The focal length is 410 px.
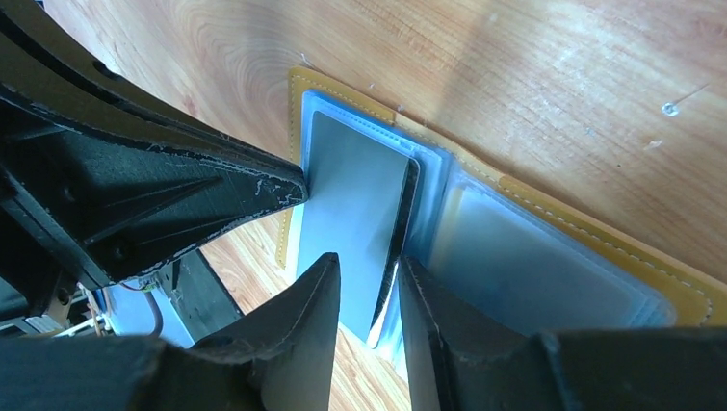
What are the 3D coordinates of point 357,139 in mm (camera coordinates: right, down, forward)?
(-2, -24, 153)

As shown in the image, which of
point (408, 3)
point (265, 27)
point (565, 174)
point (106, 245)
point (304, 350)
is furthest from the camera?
point (265, 27)

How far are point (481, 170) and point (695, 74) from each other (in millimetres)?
54

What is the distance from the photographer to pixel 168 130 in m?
0.141

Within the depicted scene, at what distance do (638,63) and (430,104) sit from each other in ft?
0.186

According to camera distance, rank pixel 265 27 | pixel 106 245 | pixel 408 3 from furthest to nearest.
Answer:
pixel 265 27 → pixel 106 245 → pixel 408 3

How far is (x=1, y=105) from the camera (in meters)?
0.116

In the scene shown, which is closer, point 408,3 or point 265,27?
point 408,3

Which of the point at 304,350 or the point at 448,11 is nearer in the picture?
the point at 304,350

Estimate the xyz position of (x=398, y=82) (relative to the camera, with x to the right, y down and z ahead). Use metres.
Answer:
(0.011, -0.040, 0.136)

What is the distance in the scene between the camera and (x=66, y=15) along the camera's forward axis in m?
0.411

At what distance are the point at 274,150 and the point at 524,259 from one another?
130 mm

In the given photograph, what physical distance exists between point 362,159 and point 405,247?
1.44 inches

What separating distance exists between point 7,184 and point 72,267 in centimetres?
3.7

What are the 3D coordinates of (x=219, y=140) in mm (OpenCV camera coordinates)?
(-53, -24, 154)

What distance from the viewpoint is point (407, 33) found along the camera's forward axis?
0.128 meters

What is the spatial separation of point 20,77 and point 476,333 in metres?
0.128

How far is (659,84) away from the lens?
85mm

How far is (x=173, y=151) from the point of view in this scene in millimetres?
137

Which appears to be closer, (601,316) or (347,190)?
(601,316)

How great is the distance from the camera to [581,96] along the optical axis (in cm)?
9.7

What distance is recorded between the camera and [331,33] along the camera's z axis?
152 millimetres

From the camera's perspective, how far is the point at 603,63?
92mm
